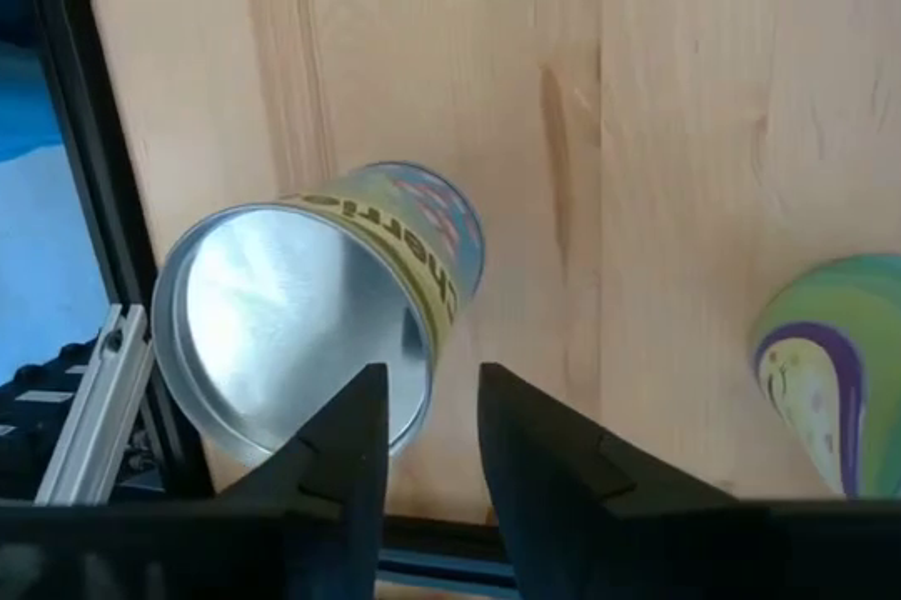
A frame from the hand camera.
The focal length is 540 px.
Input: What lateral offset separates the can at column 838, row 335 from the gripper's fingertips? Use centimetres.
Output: right 10.8
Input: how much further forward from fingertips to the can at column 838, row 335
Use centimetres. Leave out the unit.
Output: 3.3
